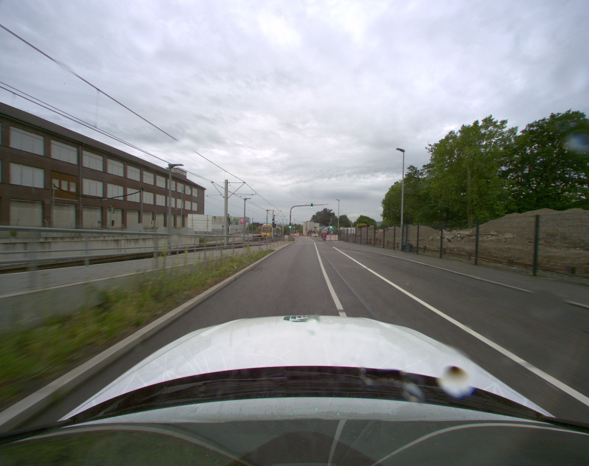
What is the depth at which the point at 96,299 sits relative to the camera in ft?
12.8

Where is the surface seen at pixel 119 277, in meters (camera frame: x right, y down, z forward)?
(-3.58, 0.91, 4.41)

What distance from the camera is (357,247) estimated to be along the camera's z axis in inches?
815

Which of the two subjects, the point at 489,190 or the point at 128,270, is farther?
the point at 489,190

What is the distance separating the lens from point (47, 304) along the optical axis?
10.7ft

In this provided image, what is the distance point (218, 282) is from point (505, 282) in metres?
8.42

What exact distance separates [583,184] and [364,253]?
2129 inches

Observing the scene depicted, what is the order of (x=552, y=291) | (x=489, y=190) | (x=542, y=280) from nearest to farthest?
(x=552, y=291)
(x=542, y=280)
(x=489, y=190)

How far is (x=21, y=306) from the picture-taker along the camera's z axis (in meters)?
2.97

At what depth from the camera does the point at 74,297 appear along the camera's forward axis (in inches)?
142

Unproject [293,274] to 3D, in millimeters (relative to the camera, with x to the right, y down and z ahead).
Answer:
(-182, 1538, 7994)

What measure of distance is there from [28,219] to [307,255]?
38849 millimetres

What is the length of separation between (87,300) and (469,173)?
170 feet

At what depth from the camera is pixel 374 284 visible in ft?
21.0

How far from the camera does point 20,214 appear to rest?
2814 cm

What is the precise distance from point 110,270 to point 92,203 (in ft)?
145

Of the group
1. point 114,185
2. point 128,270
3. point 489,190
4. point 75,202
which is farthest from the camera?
point 114,185

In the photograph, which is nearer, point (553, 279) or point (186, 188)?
point (553, 279)

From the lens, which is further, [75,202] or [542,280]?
[75,202]

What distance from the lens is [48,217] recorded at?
30693 mm

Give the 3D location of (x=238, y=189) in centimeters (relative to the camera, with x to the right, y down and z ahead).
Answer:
(-664, -465, 2443)

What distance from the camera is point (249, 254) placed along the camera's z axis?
40.3 ft

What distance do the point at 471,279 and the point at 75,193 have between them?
4897 cm
